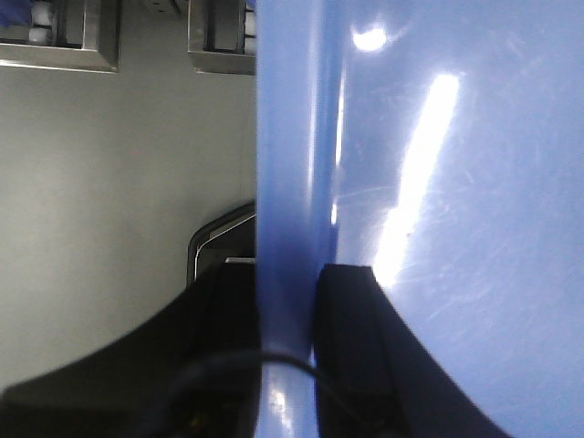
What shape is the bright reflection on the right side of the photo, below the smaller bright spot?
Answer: It is a long, narrow, slanted streak.
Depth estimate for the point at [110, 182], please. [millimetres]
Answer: 952 mm
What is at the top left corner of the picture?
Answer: It is part of a metal frame with small whitish rounded pieces beside it.
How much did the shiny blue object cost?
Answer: Can't tell from the photo.
